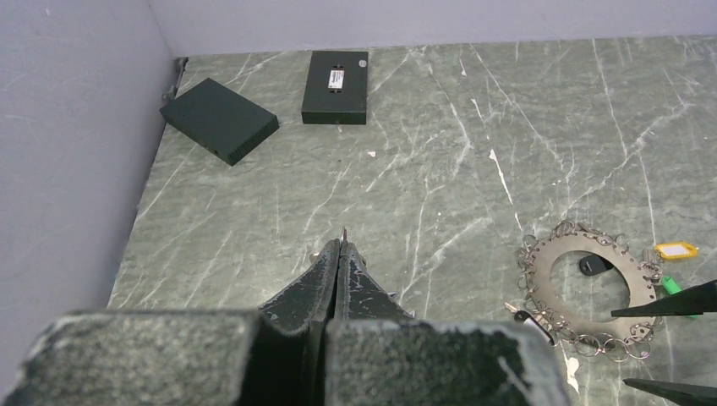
[request] Checking: how far is the yellow tag @ (x=676, y=249) from my camera right now?
1. 0.72 metres
2. 0.44 metres
[reply] 2. 0.44 metres
[request] am i right that the surface at (x=627, y=382) is further from camera than the surface at (x=561, y=157)
1. No
2. Yes
[reply] 1. No
[request] How far off is the surface at (x=347, y=225) from whoever took this picture?
1. 0.47 metres
2. 0.26 metres
[reply] 1. 0.47 metres
[request] Estimate the real-world distance between the surface at (x=627, y=382) and the yellow tag @ (x=676, y=249).
1. 0.20 metres
2. 0.12 metres
[reply] 1. 0.20 metres
[request] Does the surface at (x=273, y=316) or the surface at (x=237, y=260) sit farther from the camera?
1. the surface at (x=237, y=260)
2. the surface at (x=273, y=316)
[reply] 1. the surface at (x=237, y=260)
[request] Less than 0.28 metres between the lens and the surface at (x=619, y=245)?
1. No
2. Yes
[reply] 1. No
